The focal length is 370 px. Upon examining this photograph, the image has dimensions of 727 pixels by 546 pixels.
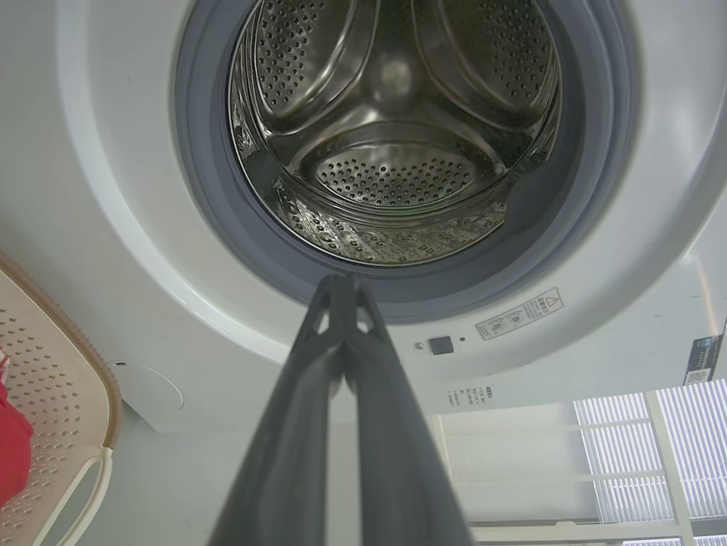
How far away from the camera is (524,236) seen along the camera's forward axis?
0.337 metres

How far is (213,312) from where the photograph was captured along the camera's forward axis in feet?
1.313

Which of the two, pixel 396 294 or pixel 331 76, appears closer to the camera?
pixel 396 294

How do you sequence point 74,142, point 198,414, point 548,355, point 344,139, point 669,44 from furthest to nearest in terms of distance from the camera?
point 344,139 > point 198,414 > point 548,355 > point 74,142 > point 669,44

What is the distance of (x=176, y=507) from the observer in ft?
1.910

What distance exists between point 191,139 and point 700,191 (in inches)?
15.37

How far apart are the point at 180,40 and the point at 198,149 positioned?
0.081 metres

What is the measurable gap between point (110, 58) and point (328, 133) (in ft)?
1.398

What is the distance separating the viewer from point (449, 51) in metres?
0.559

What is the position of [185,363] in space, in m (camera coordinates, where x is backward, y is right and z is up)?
(-0.441, -0.213, -0.108)

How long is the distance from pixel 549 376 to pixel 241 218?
34.3 centimetres

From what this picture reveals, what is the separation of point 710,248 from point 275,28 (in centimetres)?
61.8

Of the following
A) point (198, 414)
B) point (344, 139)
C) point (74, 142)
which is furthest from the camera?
point (344, 139)

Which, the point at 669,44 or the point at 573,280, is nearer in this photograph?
the point at 669,44

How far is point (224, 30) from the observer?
252 millimetres

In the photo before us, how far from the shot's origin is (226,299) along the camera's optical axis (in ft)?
1.303

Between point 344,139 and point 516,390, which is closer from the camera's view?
point 516,390

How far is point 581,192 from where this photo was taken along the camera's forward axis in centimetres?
28.7

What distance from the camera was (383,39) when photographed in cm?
55.9

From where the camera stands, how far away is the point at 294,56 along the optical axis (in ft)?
1.946

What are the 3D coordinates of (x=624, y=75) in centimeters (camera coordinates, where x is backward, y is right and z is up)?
(-24.2, 17.1, 12.9)

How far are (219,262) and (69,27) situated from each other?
0.216 metres

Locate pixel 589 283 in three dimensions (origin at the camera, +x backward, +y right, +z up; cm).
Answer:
(-33.6, 19.9, -1.0)
